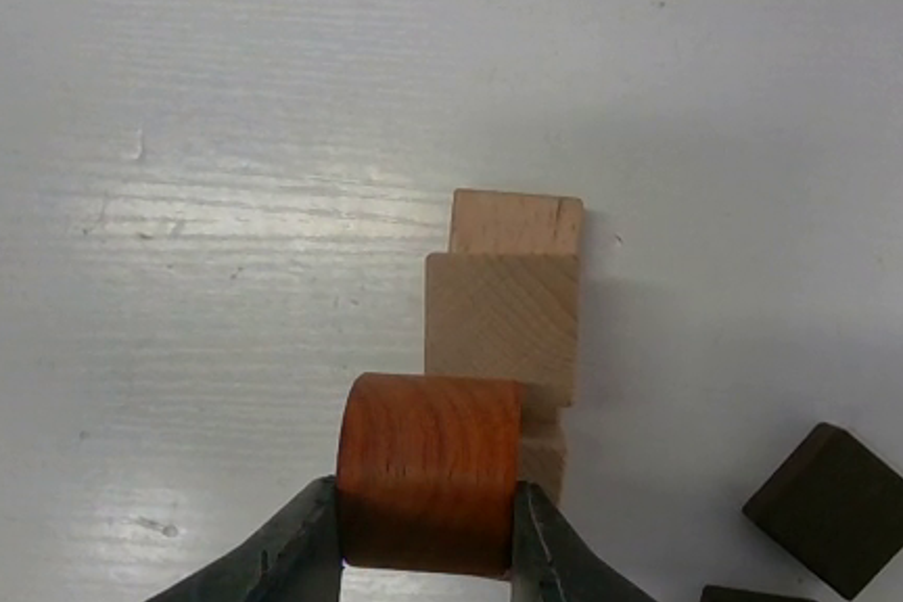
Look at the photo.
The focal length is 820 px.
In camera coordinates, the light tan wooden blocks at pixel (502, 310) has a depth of 16.1 centimetres.
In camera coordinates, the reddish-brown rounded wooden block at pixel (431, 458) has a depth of 14.1 centimetres.
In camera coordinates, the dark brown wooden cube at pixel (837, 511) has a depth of 19.0 centimetres.
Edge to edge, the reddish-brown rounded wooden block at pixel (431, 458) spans 3.1 centimetres.
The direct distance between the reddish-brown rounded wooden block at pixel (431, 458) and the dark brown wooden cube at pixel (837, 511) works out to 10.6 centimetres.
